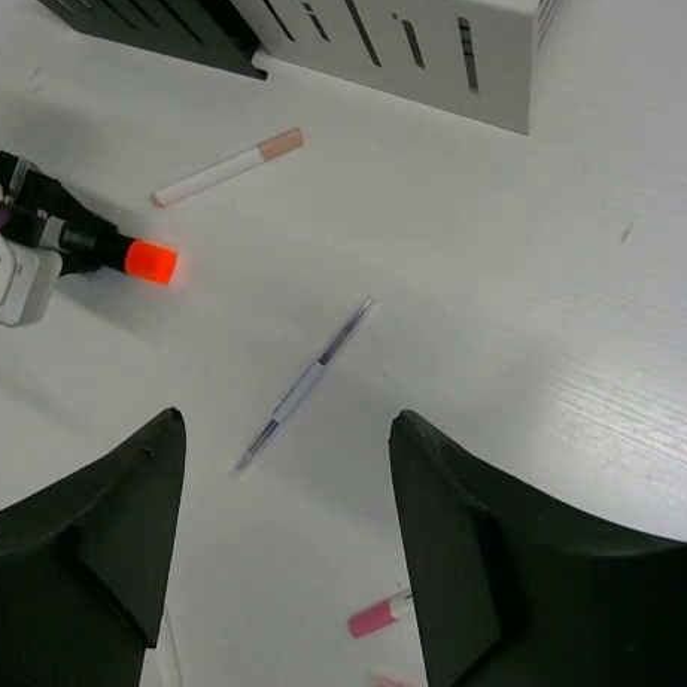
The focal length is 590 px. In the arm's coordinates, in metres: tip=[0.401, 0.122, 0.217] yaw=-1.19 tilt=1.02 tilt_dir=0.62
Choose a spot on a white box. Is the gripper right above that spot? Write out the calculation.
White box: at (444, 39)
Where the gripper would land: (425, 413)
Offset right in the picture ≈ 0.030 m
Offset up in the picture ≈ 0.183 m
Picture right, in the arm's axes = (cos(yaw), sin(yaw)) = (cos(-1.19), sin(-1.19)) = (0.372, -0.928)
Picture up, in the arm's axes = (-sin(yaw), cos(yaw)) = (0.928, 0.372)
Move = offset right · picture right + offset up · picture up = 0.030 · (0.372, -0.928) + 0.183 · (0.928, 0.372) = (0.181, 0.040) m
Target = tip + move = (0.401, 0.122) + (0.181, 0.040) = (0.582, 0.162) m
Distance to move = √(0.181² + 0.040²) = 0.185 m
Lined up (within 0.02 m)? 0.185 ≥ 0.02, so no
